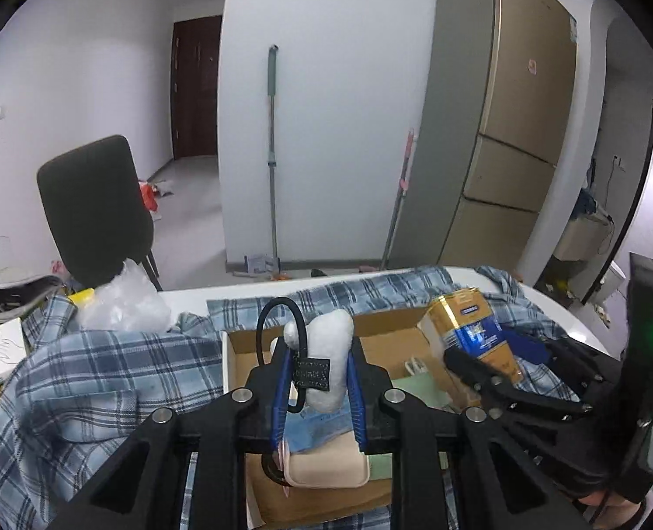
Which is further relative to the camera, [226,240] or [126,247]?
[226,240]

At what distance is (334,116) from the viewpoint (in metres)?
1.086

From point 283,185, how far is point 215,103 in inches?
110.91

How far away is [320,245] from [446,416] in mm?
1425

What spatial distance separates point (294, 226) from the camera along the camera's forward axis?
1386 mm

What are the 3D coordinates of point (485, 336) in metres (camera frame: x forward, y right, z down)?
(0.166, 0.116, 0.051)

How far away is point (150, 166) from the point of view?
2604mm

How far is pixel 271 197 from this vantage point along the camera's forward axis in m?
1.255

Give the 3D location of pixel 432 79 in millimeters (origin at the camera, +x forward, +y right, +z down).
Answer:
(964, 499, -871)

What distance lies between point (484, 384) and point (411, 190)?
132.2 centimetres

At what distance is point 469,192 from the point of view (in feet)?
2.861

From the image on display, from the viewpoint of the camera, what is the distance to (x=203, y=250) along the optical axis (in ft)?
5.532

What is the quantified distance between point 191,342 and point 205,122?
3845 mm

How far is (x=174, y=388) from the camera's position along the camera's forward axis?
19.6cm

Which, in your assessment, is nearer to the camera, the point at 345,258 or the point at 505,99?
the point at 505,99

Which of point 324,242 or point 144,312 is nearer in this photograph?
point 144,312

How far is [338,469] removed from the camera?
0.568ft

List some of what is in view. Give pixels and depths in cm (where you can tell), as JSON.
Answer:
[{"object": "blue plaid shirt", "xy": [92, 382]}, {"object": "clear plastic bag", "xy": [123, 299]}, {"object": "dark chair", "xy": [95, 211], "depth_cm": 60.7}, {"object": "open cardboard box", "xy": [390, 325], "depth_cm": 30.5}, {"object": "white plush toy", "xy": [331, 356], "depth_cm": 11.0}]
